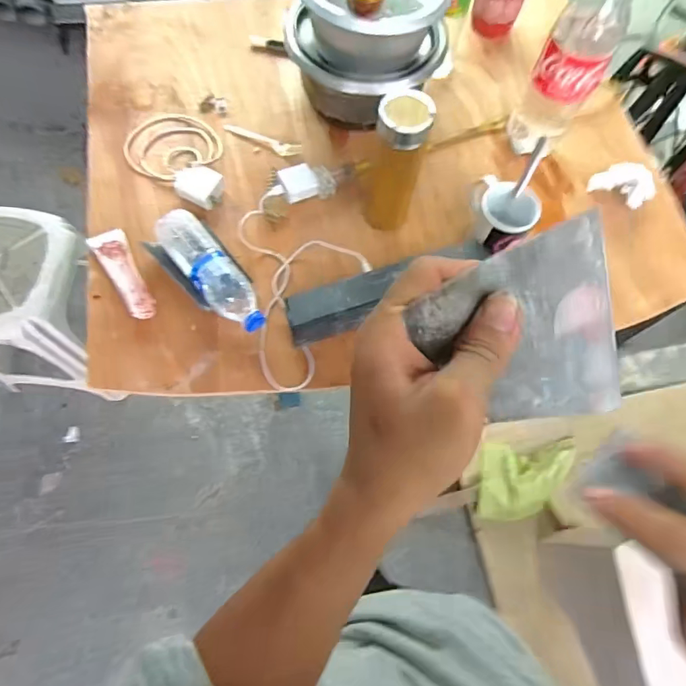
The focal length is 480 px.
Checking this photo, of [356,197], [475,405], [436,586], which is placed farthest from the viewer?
[436,586]

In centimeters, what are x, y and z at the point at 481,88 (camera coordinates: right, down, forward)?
(25.5, -46.7, 89.0)

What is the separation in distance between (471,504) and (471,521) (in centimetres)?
4.3

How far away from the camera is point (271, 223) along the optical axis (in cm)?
75.3

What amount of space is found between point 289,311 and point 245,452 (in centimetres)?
81.9

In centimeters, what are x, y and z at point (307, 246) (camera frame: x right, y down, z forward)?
(-5.2, -14.2, 71.5)

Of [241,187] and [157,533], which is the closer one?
[241,187]

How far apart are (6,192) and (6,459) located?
2.756 feet

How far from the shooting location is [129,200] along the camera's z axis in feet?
2.505

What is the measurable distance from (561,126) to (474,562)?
3.340 ft

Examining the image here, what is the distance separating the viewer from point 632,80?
117.5 cm

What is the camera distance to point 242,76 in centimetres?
86.8

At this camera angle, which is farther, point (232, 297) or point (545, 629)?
point (545, 629)

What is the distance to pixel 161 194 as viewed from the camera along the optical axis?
2.538 feet

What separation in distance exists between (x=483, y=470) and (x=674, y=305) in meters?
0.695

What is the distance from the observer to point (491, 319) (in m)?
0.223

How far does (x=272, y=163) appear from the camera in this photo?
802 mm

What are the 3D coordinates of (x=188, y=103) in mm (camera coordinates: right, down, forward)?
(-265, -413, 834)

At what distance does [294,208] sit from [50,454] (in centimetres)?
106.3

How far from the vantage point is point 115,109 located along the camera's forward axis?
0.816m

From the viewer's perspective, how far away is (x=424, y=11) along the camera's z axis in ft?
2.342

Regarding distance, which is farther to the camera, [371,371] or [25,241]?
[25,241]

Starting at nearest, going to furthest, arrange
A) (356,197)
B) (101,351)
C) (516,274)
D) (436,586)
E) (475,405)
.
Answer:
(475,405)
(516,274)
(101,351)
(356,197)
(436,586)
